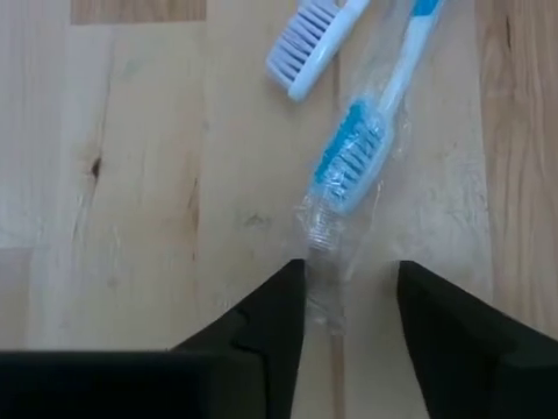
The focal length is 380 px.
### In OpenGL-style texture coordinates with v = 0 at the bottom of the image, which has the greater v, the handle near <390, 106> or the toothbrush near <317, 30>?
the toothbrush

### If I poke the handle near <390, 106> on its right side, will it slide toward the centre of the photo?
yes

### If this photo were mirrored left to right, would the handle near <390, 106> end up on the right half?
no

### Scanning this photo from top to bottom, which do you reach first, the handle near <390, 106> or the toothbrush near <317, 30>?
the toothbrush

